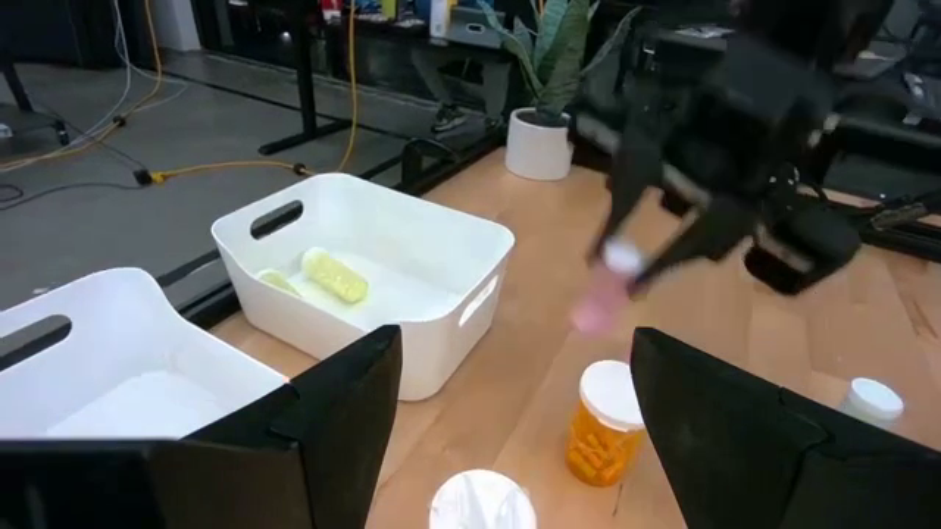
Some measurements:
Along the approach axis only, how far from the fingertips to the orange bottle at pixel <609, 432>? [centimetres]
11.3 centimetres.
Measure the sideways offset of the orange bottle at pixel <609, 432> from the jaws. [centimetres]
6.1 centimetres to the right.
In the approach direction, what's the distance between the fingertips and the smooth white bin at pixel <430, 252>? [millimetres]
299 millimetres.
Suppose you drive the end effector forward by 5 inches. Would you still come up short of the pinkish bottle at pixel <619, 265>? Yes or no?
Yes.
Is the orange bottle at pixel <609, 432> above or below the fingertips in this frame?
Below.
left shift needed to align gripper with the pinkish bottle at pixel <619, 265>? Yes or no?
No.
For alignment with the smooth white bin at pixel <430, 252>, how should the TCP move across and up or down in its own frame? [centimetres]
5.0 centimetres to the left and 7.2 centimetres down.
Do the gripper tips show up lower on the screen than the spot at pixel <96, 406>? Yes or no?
No.
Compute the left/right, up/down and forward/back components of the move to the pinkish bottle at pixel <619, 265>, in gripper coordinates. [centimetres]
7.0 centimetres to the right, 3.2 centimetres down and 15.3 centimetres forward.
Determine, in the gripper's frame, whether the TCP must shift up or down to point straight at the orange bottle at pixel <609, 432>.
Down.
